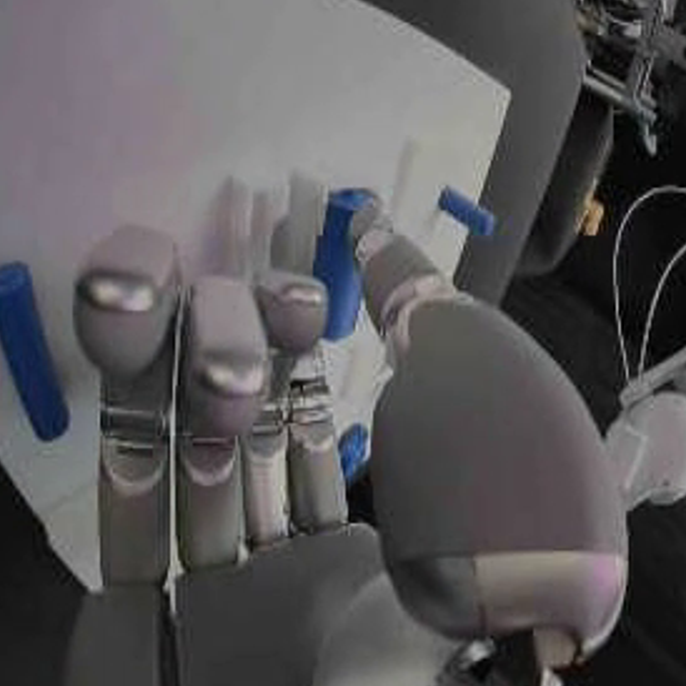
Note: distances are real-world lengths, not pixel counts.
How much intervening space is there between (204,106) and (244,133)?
1.9 cm

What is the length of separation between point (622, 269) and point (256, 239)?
3.224 meters

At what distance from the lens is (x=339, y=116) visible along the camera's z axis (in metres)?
0.138

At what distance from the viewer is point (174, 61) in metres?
0.081

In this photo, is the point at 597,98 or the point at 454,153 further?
the point at 597,98

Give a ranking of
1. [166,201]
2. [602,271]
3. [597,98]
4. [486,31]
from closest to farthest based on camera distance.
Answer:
[166,201]
[486,31]
[597,98]
[602,271]

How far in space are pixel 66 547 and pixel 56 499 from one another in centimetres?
3.5

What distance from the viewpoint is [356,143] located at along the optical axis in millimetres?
154

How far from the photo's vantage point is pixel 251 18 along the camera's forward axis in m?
0.090

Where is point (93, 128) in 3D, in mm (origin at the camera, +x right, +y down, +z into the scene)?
(-72, -49, 74)

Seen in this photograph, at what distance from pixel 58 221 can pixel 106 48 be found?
0.043 m

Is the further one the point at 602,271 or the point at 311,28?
the point at 602,271

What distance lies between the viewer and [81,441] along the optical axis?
0.118 m

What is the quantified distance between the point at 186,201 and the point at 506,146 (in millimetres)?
336

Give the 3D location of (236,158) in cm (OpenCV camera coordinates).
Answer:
(-4.0, -5.5, 11.5)

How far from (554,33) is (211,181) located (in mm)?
408

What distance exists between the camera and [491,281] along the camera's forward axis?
543 mm

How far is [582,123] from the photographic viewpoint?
1.004 m

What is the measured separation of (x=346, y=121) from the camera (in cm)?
14.3

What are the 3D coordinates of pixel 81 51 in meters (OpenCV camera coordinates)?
(-0.070, -0.062, 0.060)

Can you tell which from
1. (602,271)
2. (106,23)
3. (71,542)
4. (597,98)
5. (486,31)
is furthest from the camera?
(602,271)

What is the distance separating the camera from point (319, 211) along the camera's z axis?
0.138 metres

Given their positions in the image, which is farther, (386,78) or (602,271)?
(602,271)
